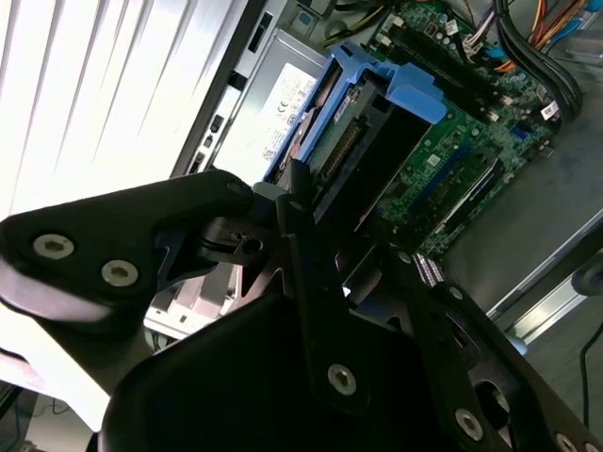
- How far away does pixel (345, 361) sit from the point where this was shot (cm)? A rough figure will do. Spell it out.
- seven centimetres
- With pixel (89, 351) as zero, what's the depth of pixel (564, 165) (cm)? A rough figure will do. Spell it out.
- thirty-four centimetres
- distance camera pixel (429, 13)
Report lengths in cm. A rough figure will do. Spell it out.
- thirty-seven centimetres
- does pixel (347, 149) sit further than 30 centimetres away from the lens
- no
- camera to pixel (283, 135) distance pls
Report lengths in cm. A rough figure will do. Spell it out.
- thirty centimetres
